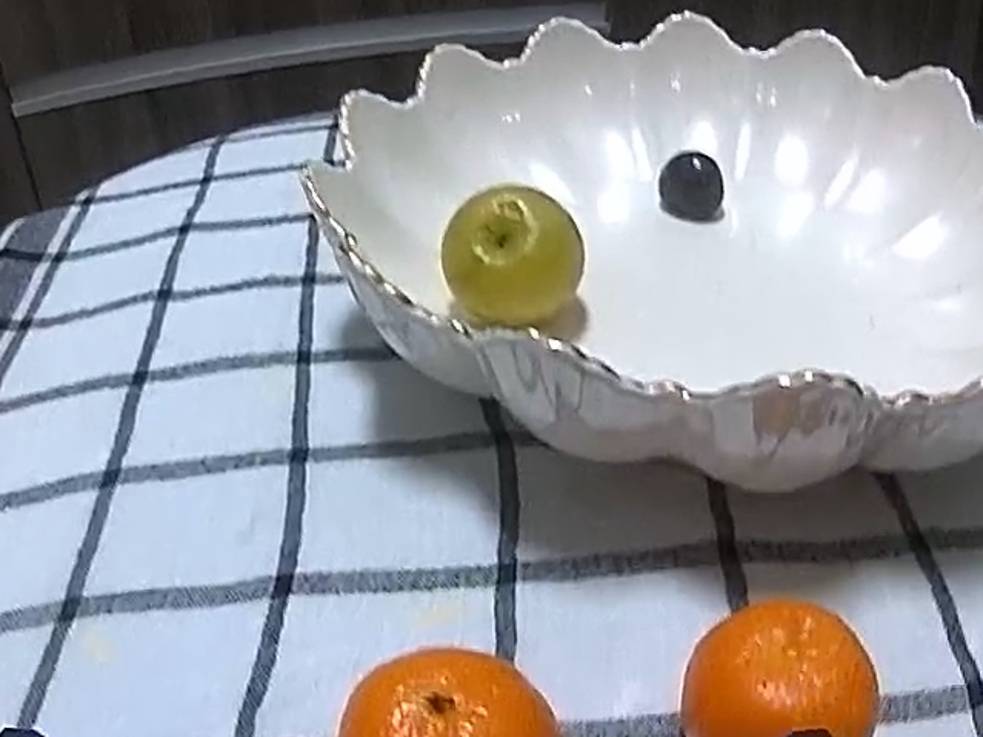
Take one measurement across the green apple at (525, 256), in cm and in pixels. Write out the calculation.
Real size ≈ 4.7 cm
Endpoints: (440, 256), (583, 256)
Apparent size = 583 - 440 = 143 px
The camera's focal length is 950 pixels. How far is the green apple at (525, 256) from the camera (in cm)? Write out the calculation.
Depth = focal length · real size / apparent size = 950 · 4.7 / 143 = 31.2 cm
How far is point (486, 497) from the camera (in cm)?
27.7
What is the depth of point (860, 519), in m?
0.256
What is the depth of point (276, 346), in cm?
33.8
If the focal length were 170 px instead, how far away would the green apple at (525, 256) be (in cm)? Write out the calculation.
Depth = focal length · real size / apparent size = 170 · 4.7 / 143 = 5.6 cm
